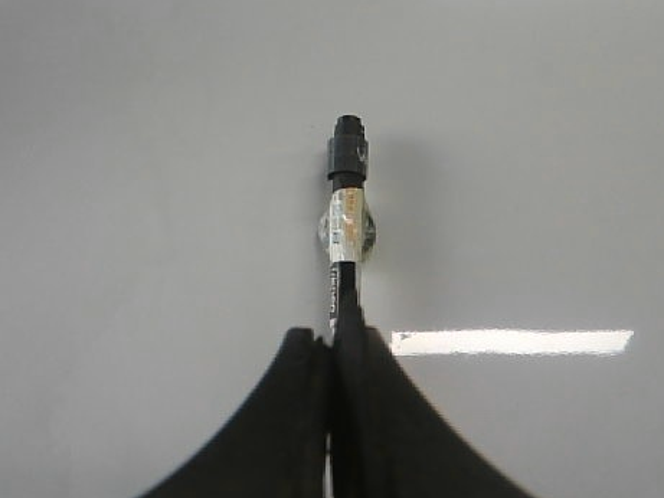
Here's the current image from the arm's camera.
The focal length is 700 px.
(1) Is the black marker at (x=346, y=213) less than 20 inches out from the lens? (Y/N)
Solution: Y
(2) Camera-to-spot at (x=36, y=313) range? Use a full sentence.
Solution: Measured from the camera, the spot at (x=36, y=313) is 15 inches away.
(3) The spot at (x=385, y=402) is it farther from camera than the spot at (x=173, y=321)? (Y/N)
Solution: N
